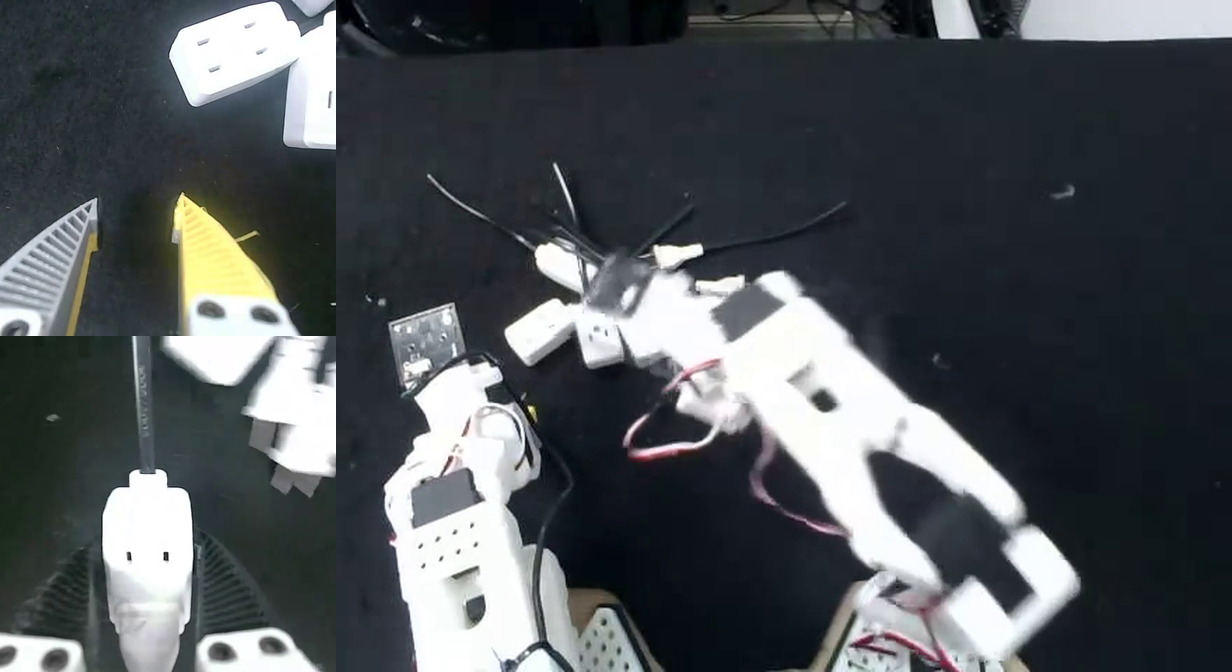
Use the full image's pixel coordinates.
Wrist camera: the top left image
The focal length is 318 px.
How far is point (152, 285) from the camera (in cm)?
14.1
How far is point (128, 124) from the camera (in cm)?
14.6
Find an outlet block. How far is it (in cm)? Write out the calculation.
Position in the image: (235, 51)
Opposite edges: (176, 73), (296, 25)
Span in the image = sqrt((296 - 176)**2 + (73 - 25)**2) = 129 px
Physical span ~ 5.2 cm
Distance from the camera = focal length * physical span / span in the image = 318 * 5.2 / 129 = 12.8 cm
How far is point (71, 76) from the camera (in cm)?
14.7
